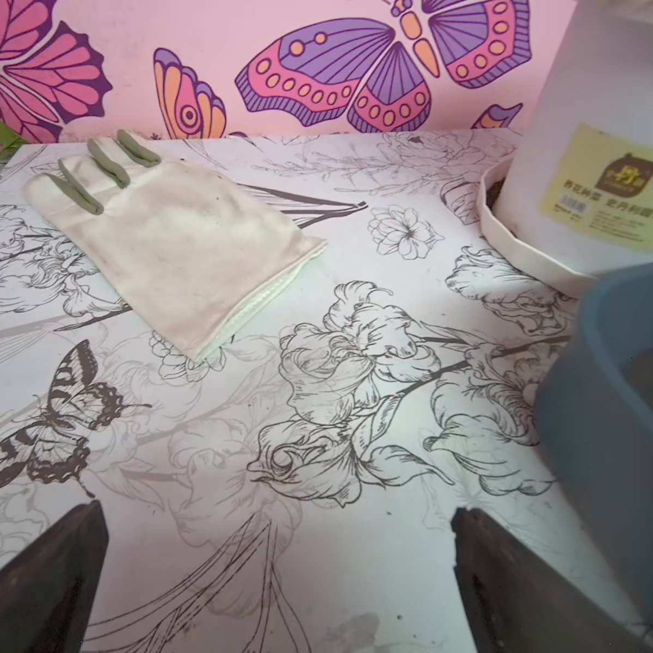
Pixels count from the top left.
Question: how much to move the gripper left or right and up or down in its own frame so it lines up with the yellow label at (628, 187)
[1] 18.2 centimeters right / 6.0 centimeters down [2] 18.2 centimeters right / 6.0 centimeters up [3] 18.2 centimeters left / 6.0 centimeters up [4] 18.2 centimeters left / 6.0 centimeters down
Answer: [2] 18.2 centimeters right / 6.0 centimeters up

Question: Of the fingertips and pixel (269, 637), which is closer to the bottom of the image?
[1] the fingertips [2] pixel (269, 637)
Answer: [2] pixel (269, 637)

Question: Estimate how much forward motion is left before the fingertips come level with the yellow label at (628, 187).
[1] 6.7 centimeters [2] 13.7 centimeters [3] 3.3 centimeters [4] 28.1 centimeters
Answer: [2] 13.7 centimeters

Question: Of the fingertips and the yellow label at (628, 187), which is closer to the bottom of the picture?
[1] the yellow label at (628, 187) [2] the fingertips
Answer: [2] the fingertips

